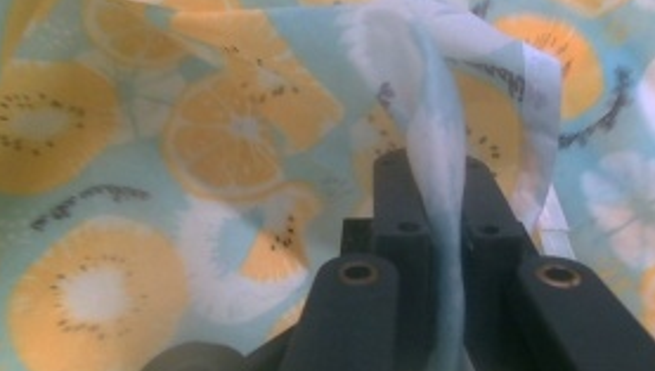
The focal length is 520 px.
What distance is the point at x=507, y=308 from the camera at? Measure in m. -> 0.072 m.
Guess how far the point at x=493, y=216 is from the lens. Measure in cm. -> 7.8 cm.
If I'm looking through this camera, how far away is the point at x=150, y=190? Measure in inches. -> 6.4 in.
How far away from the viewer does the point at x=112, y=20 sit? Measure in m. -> 0.160 m.
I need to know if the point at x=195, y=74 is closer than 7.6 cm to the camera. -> No.
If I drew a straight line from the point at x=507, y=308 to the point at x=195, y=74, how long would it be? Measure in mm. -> 126 mm.
